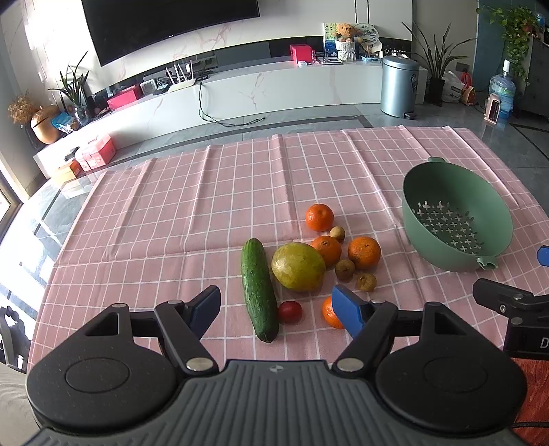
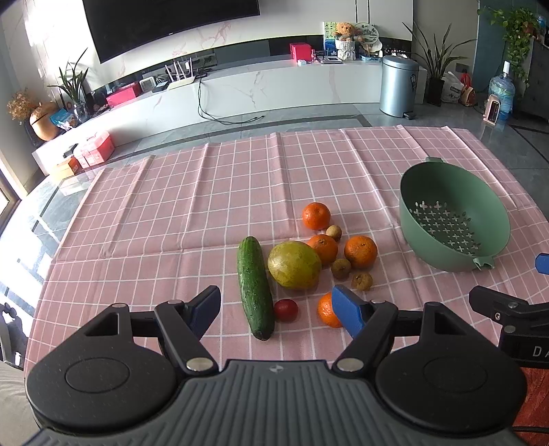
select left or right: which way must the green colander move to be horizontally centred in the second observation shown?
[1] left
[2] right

1

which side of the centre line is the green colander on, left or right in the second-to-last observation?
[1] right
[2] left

1

